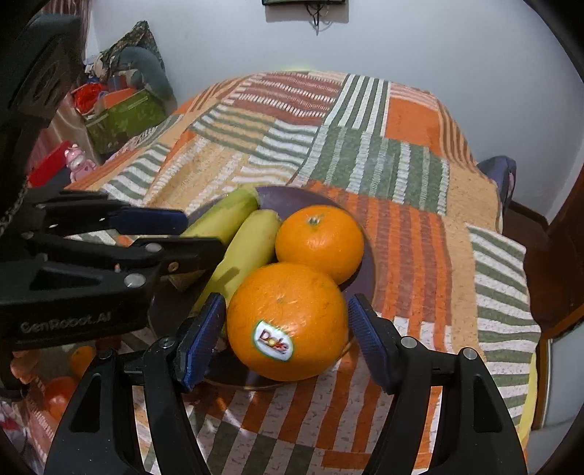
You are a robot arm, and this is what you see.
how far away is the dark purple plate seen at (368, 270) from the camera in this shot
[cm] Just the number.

15.8

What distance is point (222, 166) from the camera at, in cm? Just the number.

29.9

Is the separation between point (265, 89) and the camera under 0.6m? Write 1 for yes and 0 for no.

1

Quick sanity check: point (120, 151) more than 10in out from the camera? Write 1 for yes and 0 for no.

1

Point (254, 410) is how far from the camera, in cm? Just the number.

11.2

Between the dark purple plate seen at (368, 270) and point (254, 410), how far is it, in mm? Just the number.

126

